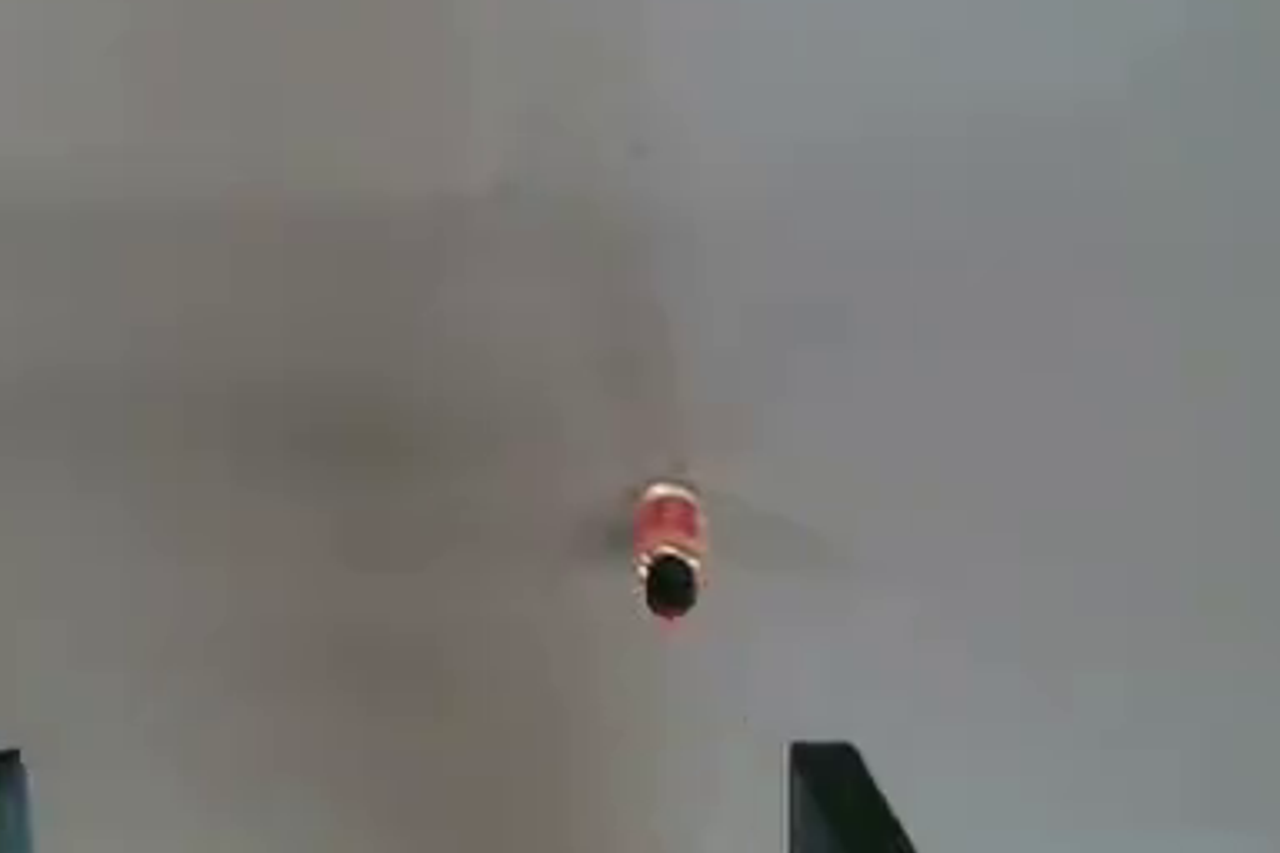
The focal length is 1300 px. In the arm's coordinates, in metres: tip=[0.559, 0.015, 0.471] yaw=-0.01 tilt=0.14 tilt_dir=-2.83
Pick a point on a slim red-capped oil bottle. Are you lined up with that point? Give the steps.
Slim red-capped oil bottle: at (671, 551)
Where the gripper would land: (603, 261)
Offset right in the image ≈ 0.034 m
Offset up in the image ≈ -0.121 m
Image right, in the arm's axes = (cos(yaw), sin(yaw)) = (cos(-0.01), sin(-0.01)) = (1.000, -0.010)
Image up, in the arm's axes = (-sin(yaw), cos(yaw)) = (0.010, 1.000)
Move = offset right × image right + offset up × image up = 0.034 × (1.000, -0.010) + (-0.121) × (0.010, 1.000) = (0.033, -0.121) m
New position = tip + move = (0.559, 0.015) + (0.033, -0.121) = (0.592, -0.106) m
Distance to move = √(0.033² + (-0.121)²) = 0.125 m
Lined up (within 0.02 m)? 0.125 ≥ 0.02, so no
